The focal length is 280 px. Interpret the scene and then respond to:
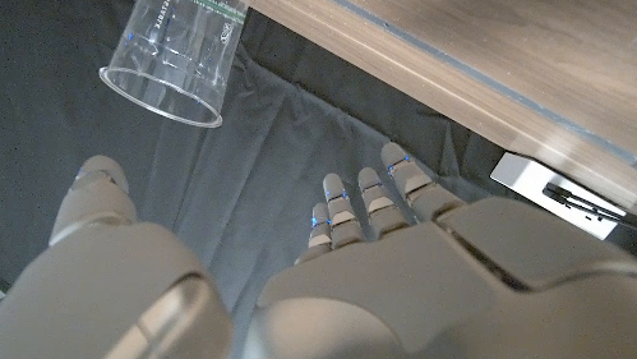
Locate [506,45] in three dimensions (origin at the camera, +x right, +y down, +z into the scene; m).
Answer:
(0.096, -0.063, 0.153)

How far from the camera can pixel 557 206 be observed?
1.389 feet

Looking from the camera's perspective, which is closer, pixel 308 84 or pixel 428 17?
pixel 428 17

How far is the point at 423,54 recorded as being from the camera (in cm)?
23.5

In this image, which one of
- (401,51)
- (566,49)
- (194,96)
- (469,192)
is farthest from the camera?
(469,192)

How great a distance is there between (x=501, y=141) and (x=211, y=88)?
41.6cm

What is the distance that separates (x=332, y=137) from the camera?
499 mm

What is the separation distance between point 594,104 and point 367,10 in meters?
0.143

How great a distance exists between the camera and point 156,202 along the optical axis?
576 mm

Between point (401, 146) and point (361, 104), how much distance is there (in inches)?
3.70

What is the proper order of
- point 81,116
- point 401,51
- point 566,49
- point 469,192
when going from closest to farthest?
point 566,49 < point 401,51 < point 469,192 < point 81,116

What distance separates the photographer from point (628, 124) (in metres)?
0.170

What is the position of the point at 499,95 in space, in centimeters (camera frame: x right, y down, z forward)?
(14.2, -6.2, 23.6)

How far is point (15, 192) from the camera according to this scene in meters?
0.645

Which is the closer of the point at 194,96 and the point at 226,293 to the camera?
the point at 194,96

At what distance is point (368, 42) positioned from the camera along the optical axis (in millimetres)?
289

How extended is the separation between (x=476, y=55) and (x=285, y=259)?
18.01 inches

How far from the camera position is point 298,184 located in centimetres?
52.1

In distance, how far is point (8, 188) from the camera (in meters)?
0.648

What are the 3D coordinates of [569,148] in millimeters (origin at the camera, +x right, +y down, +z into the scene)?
(233, -27, 284)

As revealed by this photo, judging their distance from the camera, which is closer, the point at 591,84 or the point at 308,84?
the point at 591,84

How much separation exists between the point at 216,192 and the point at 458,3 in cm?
50.3

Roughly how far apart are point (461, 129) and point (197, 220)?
513 mm
